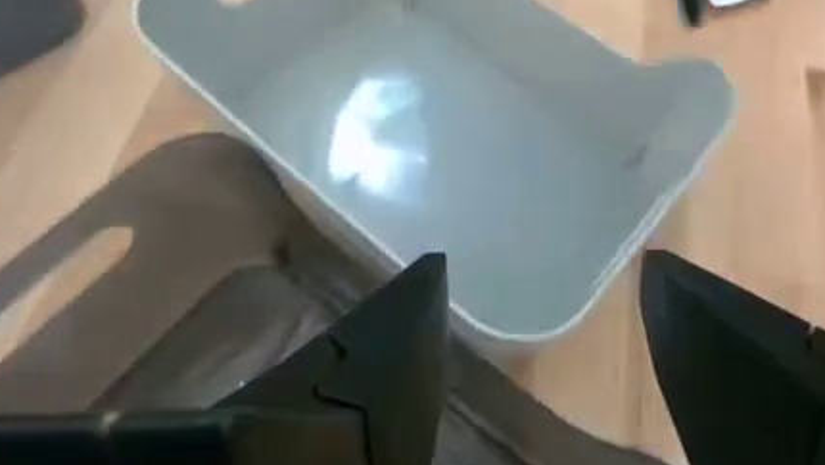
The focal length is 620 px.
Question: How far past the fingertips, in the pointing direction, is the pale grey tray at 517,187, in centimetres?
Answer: 17

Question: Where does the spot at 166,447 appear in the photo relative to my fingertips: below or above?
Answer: below

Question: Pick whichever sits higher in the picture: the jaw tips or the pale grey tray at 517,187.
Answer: the pale grey tray at 517,187

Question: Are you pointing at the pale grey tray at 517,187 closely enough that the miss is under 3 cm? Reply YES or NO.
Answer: NO

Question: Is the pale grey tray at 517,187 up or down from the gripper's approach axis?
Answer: down

